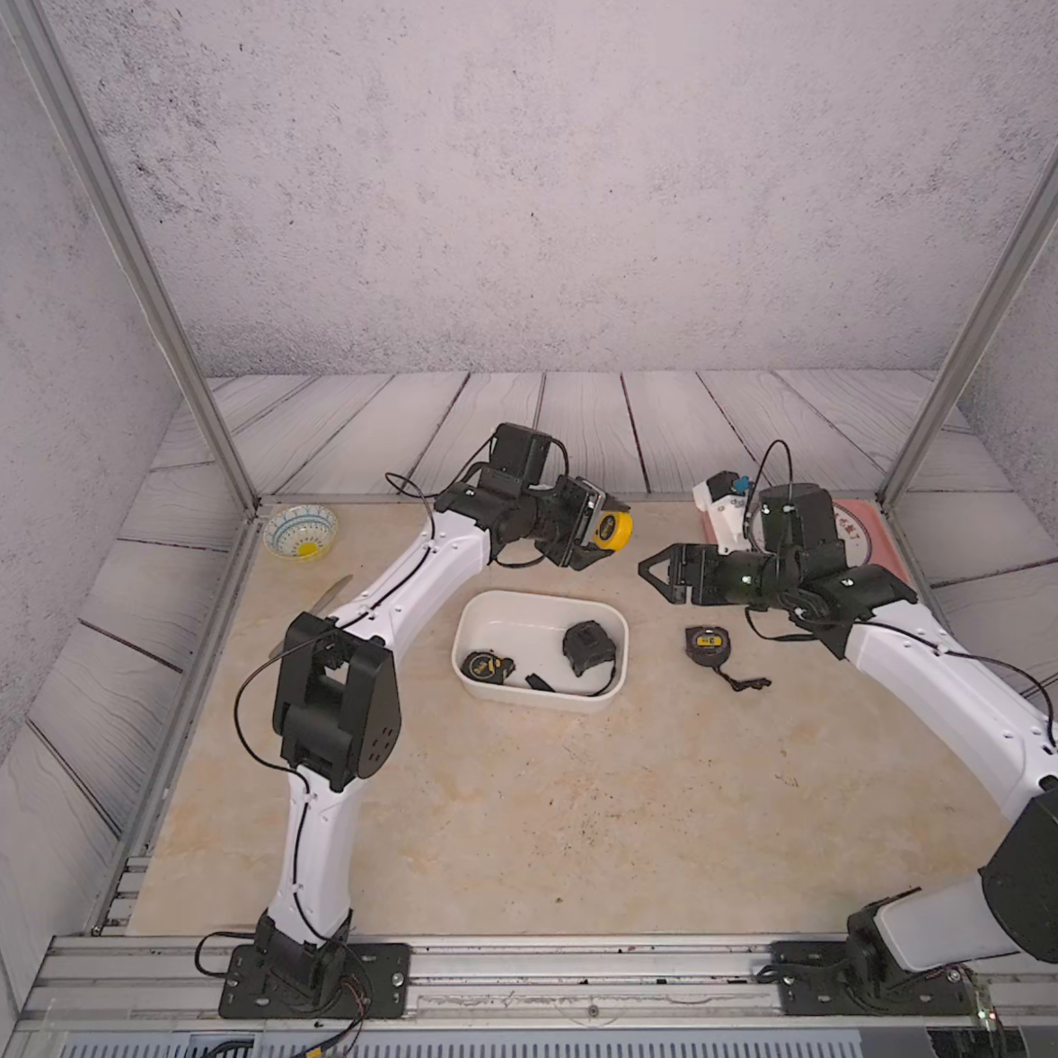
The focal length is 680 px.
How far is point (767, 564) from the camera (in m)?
0.688
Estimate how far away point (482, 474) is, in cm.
74.6
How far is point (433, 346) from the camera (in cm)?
105.1
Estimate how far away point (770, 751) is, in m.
0.928
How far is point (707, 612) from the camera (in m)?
1.083
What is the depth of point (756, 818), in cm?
86.8
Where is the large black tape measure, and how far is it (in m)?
(585, 646), 0.994 m
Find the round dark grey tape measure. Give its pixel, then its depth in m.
(709, 647), 0.993 m
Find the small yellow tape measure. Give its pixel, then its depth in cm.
(613, 531), 86.3 cm
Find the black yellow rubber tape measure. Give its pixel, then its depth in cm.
(486, 665), 97.6 cm
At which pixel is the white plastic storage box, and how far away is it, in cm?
(529, 629), 105.5 cm
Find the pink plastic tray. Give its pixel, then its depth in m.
(881, 553), 1.142 m
